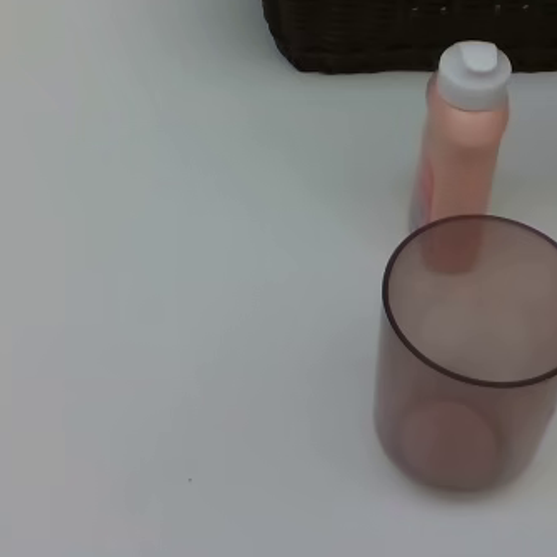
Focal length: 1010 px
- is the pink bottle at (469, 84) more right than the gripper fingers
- Yes.
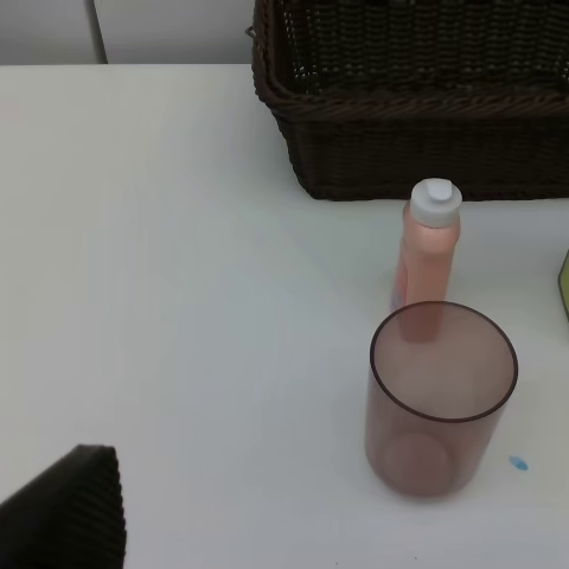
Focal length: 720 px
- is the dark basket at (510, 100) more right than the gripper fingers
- Yes.
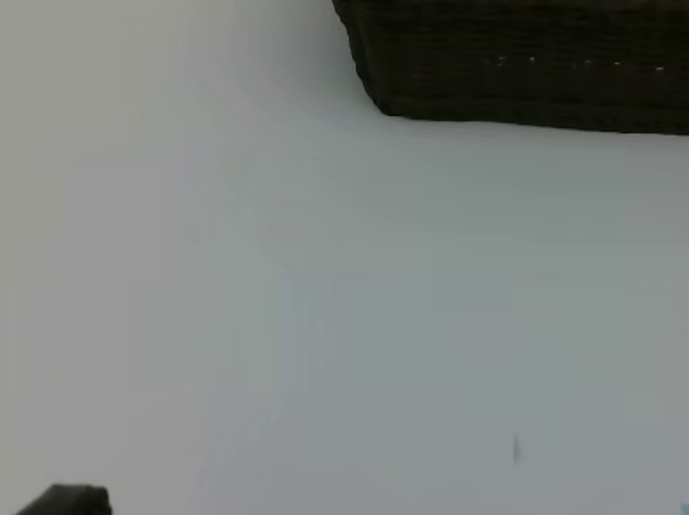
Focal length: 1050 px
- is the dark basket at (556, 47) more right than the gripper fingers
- Yes.
